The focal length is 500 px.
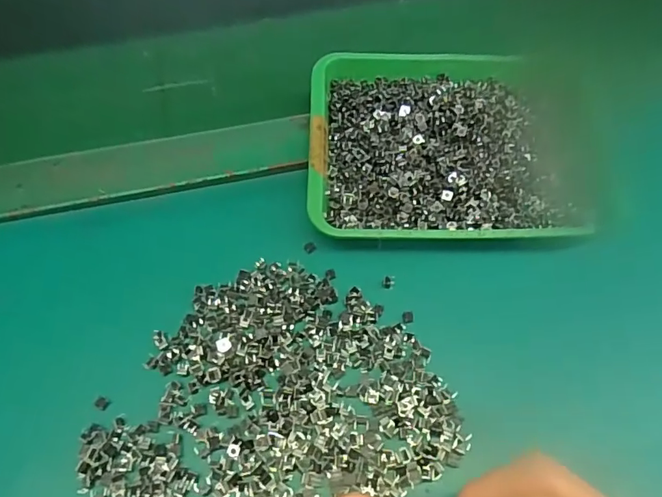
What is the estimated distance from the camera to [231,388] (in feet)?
0.953

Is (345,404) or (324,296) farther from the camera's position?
(324,296)

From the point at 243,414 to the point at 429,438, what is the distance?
4.13 inches

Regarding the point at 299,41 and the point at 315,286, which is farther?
the point at 299,41

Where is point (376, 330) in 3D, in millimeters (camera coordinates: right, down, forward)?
(28, 51, 308)

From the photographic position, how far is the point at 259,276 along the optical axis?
1.076 feet

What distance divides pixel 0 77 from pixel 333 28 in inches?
12.21

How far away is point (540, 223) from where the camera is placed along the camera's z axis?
339 millimetres

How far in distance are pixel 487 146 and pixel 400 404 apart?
19.7 cm

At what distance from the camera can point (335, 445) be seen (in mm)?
272

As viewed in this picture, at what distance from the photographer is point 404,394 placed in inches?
11.26

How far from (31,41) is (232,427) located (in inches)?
18.17

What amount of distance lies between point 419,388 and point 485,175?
159mm

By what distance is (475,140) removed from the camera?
36.7 cm

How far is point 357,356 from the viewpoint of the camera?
0.300m

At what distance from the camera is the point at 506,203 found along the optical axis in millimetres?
345

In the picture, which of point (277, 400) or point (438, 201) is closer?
point (277, 400)

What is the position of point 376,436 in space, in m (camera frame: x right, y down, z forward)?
(0.025, 0.104, 0.275)

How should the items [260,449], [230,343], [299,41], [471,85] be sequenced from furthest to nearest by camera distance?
1. [299,41]
2. [471,85]
3. [230,343]
4. [260,449]

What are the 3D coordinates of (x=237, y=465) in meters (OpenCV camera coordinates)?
(-0.051, 0.117, 0.267)

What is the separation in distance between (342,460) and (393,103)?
25.6cm

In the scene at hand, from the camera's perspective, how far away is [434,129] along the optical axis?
0.371 meters

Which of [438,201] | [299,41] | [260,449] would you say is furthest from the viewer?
[299,41]
